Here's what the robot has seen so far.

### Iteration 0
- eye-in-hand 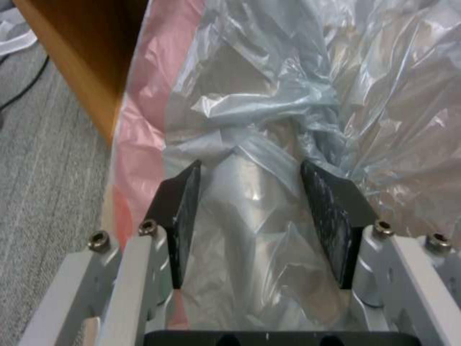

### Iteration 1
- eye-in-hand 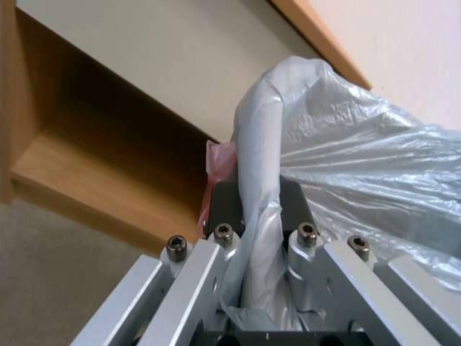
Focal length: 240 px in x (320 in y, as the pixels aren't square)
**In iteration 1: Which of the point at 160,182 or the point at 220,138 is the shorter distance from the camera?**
point at 220,138

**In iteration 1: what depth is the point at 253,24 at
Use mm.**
247

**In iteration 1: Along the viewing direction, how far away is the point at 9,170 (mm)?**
354

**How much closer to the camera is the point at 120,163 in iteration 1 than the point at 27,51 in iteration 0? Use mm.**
222

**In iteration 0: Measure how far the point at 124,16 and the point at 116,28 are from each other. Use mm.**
65

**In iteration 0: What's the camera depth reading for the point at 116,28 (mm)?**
495

